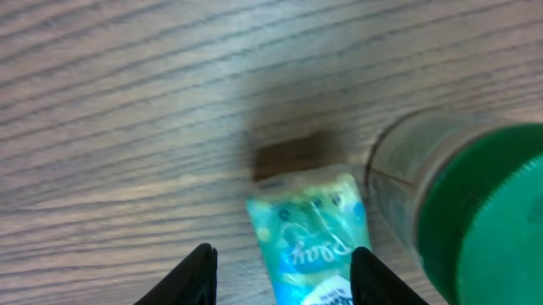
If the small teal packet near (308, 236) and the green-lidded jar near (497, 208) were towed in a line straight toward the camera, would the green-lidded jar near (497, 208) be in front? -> yes
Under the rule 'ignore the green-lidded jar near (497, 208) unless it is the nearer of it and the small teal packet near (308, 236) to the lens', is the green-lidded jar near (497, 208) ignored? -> no
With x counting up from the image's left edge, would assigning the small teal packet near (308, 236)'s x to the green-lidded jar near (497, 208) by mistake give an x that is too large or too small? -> too small
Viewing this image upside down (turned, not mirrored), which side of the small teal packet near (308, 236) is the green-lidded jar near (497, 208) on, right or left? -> left
